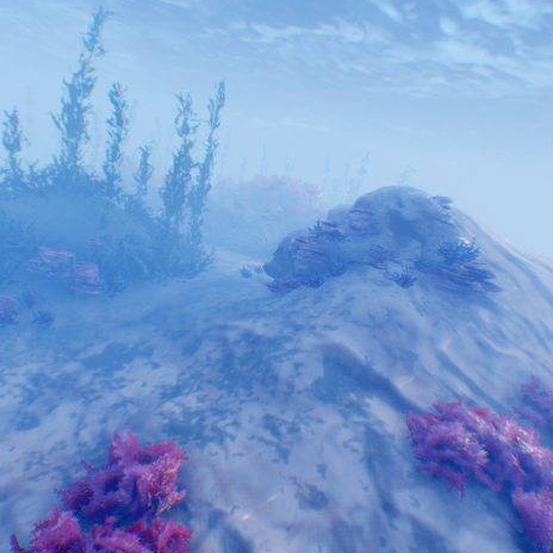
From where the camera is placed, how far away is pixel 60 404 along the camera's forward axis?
7.70 metres

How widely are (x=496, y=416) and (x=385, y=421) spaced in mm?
1891

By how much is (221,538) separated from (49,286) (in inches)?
383

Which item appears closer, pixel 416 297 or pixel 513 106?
pixel 416 297

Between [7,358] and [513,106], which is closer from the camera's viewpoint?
[7,358]

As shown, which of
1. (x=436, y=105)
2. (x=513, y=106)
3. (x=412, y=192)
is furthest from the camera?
(x=436, y=105)

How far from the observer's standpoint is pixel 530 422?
24.4 ft

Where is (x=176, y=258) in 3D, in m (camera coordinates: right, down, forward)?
(-3.72, -0.72, 14.11)

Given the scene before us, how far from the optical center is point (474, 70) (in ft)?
71.8

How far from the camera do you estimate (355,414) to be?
6.67 m

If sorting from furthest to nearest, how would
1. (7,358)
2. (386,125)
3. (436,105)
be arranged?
1. (386,125)
2. (436,105)
3. (7,358)

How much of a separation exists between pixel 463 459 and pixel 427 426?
689 mm

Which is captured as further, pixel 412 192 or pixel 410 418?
pixel 412 192

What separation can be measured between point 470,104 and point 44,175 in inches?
1145

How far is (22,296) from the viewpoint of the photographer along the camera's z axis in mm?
11025

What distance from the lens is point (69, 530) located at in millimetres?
4186

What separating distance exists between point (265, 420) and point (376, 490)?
1995 mm

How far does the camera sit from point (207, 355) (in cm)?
871

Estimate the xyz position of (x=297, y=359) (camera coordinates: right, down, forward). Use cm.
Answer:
(41, 166, 788)

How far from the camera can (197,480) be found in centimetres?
575

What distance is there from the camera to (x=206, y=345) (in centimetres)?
911

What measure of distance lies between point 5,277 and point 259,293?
766cm

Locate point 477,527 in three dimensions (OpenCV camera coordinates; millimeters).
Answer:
(2595, 3233, 5235)
